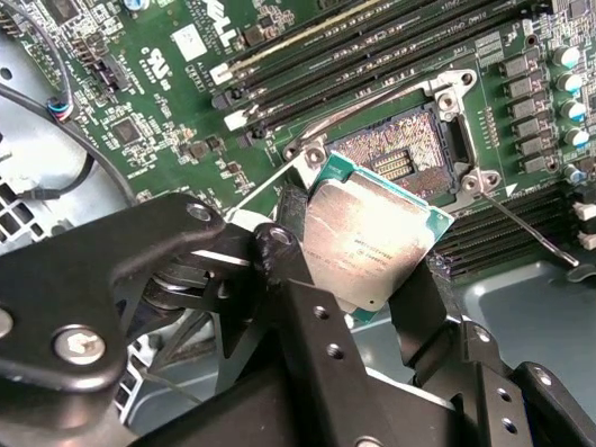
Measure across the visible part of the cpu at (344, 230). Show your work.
Real size ≈ 4.1 cm
Edges: (306, 209), (414, 269)
Size in the image = √((414 − 306)² + (269 − 209)²) = 124 px
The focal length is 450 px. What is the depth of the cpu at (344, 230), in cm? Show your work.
Depth = focal length × real size / size in the image = 450 × 4.1 / 124 = 14.9 cm
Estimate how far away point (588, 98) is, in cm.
22.0
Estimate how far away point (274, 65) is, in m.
0.21
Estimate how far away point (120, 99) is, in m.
0.22
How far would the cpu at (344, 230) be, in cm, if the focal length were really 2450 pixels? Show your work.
Depth = focal length × real size / size in the image = 2450 × 4.1 / 124 = 81.0 cm
